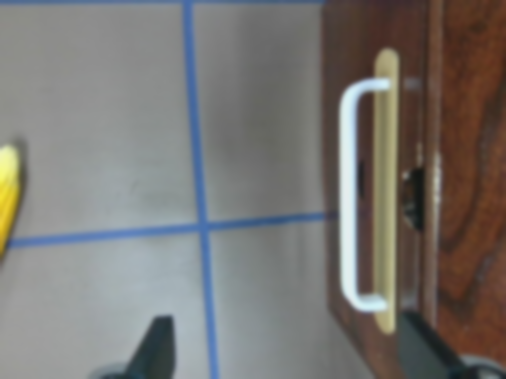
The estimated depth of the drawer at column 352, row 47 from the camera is 32 cm.
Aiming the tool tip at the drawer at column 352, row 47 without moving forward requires 7 cm right and 16 cm up.
